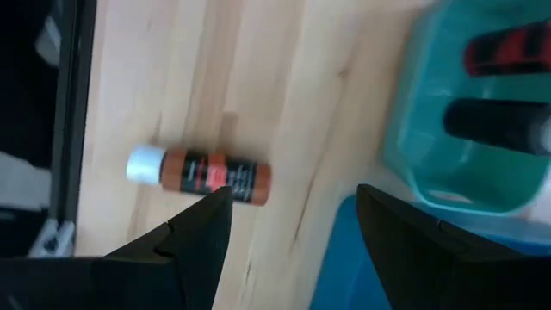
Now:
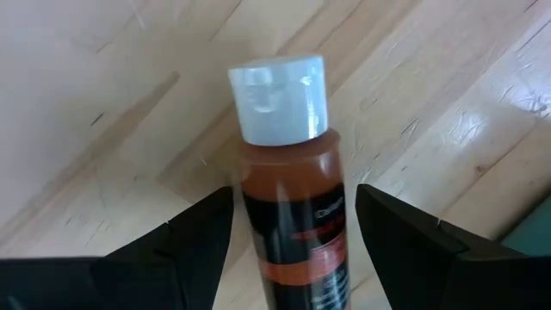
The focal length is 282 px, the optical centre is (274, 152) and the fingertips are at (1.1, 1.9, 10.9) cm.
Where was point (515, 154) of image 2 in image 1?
[360, 57]
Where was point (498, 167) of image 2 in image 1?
[355, 69]
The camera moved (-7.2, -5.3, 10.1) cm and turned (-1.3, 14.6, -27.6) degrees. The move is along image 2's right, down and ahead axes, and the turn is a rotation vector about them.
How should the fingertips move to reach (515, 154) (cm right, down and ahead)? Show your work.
Match in image 1: (360, 57)
Lens distortion: small
Corrected for the turn = (360, 57) rotated by (1.3, -14.6, 27.6) degrees = (322, 88)
Shift in x = 322 - 515 = -193 px
Pixels from centre = 322 - 274 = 48 px
Depth = (focal length × move right - pixels from centre × move ahead) / shift = (282 × (-7.2) - 48 × 10.1) / (-193) = (-2030.4 - 484.8) / (-193) = -2515.2 / (-193) = 13.0 cm
Right of the camera ≈ 11.3 cm
Down from the camera ≈ 0.1 cm
Offset = (right, down, depth) - fingertips = (11.3, 0.1, 13.0) - (1.1, 1.9, 10.9) = (10.2, -1.8, 2.1) cm
Would the fingertips close on that exact spot? no
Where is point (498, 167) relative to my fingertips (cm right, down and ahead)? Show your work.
Match in image 1: (355, 69)
Lens distortion: small
Corrected for the turn = (355, 69) rotated by (1.3, -14.6, 27.6) degrees = (313, 95)
Shift in x = 313 - 498 = -185 px
Pixels from centre = 313 - 274 = 39 px
Depth = (focal length × move right - pixels from centre × move ahead) / shift = (282 × (-7.2) - 39 × 10.1) / (-185) = (-2030.4 - 393.9) / (-185) = -2424.3 / (-185) = 13.1 cm
Right of the camera ≈ 10.6 cm
Down from the camera ≈ 0.7 cm
Offset = (right, down, depth) - fingertips = (10.6, 0.7, 13.1) - (1.1, 1.9, 10.9) = (9.5, -1.2, 2.2) cm
Would the fingertips close on that exact spot? no
